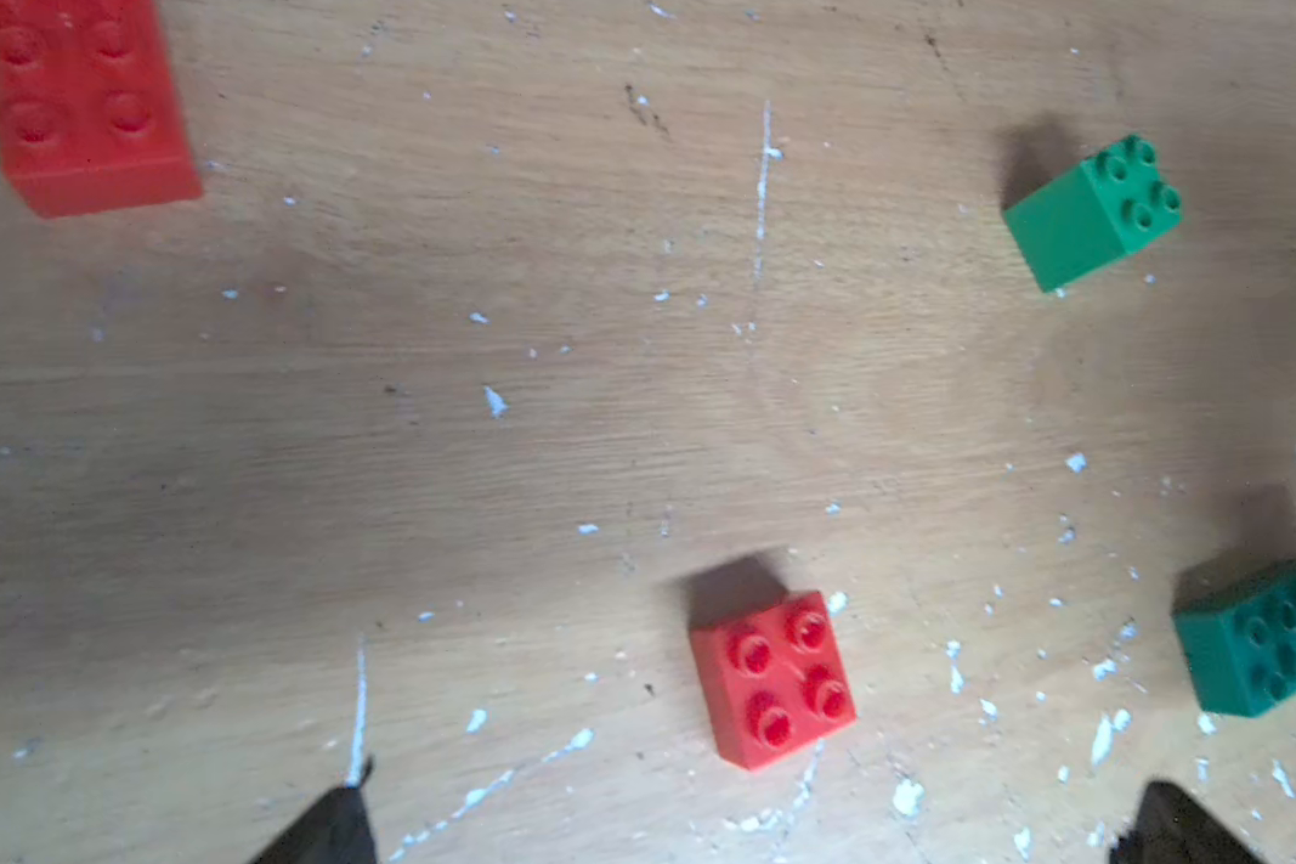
How far off is the green brick at (1107, 207) from whoever took this picture?
about 0.261 metres
For my lab report, what is the width of the green brick at (1107, 207)?
about 0.031 metres
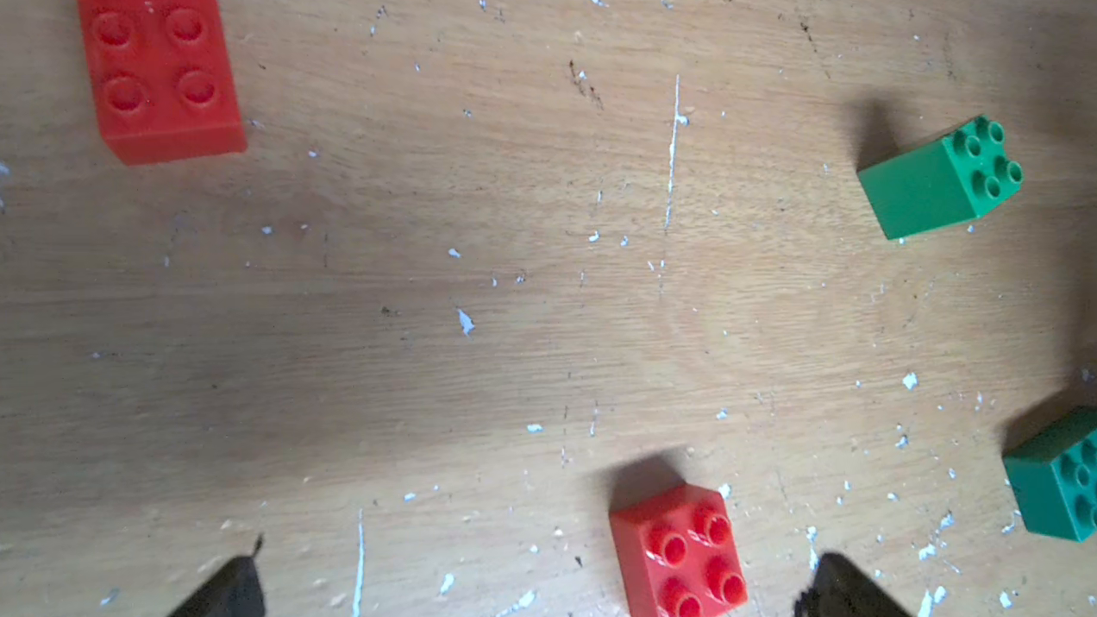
How far off is the green brick at (955, 177) from whoever took this picture?
about 0.223 metres
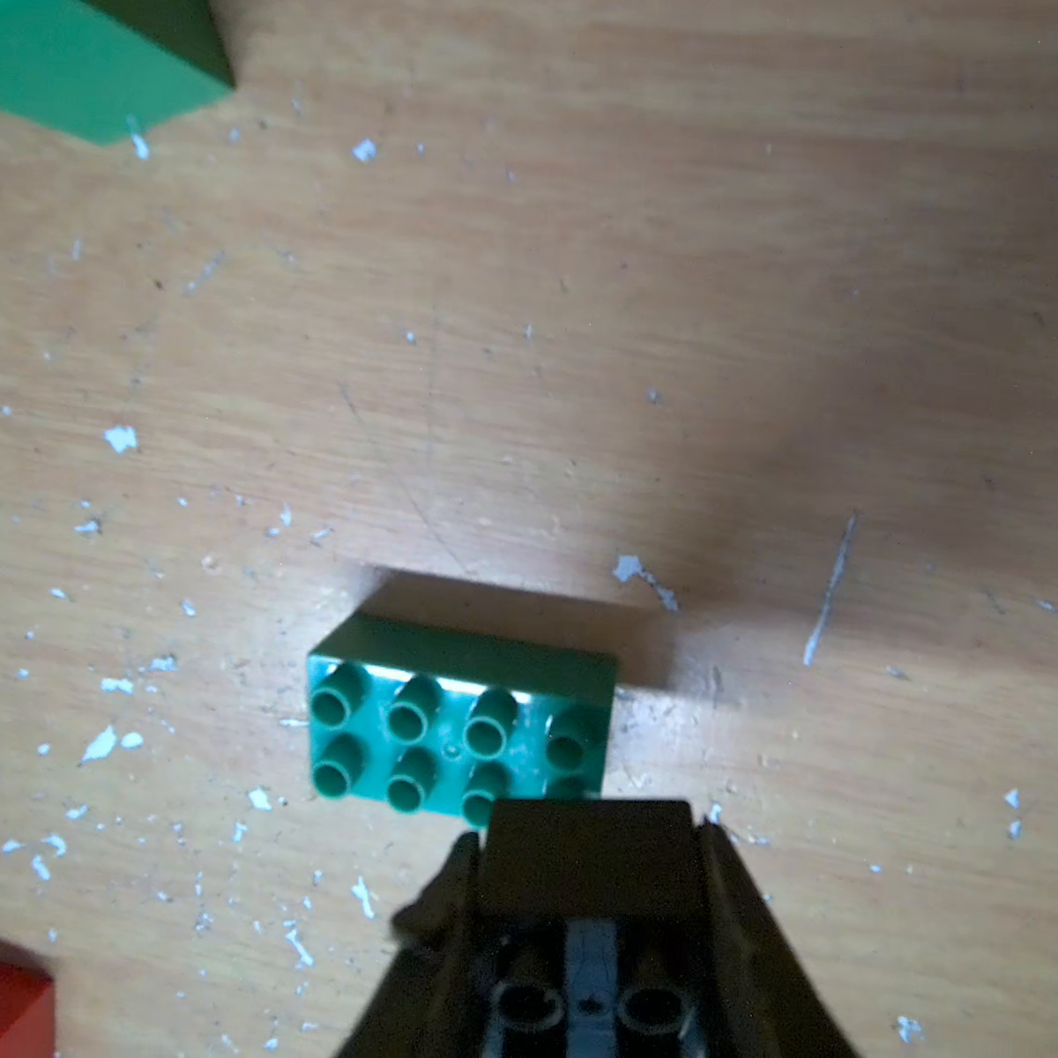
How far off is the green brick at (452, 721) from whoever took this picture?
about 0.118 metres
